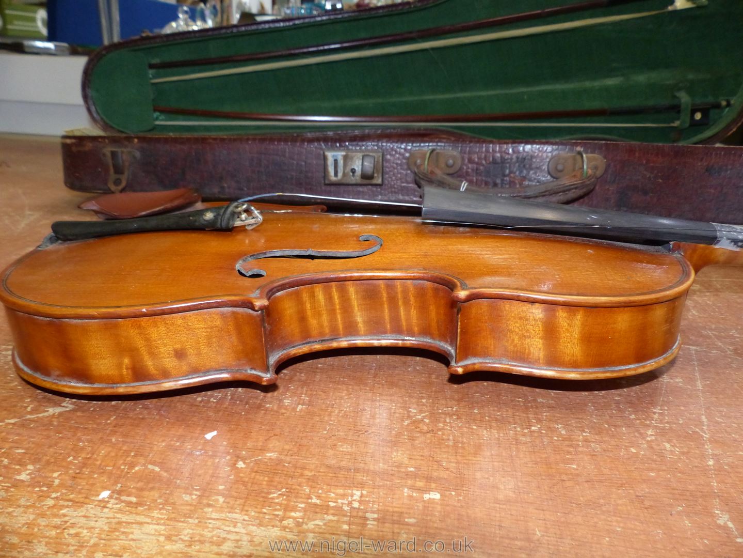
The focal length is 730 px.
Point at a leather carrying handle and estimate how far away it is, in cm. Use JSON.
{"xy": [530, 191], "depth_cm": 54.4}
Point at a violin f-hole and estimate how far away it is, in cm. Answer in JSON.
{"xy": [306, 255], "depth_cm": 44.2}
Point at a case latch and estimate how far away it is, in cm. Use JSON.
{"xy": [118, 167], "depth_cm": 65.9}
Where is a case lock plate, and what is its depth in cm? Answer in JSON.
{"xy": [353, 167], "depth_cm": 61.5}
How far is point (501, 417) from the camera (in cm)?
40.6
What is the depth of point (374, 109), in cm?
72.7
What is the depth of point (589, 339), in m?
0.391
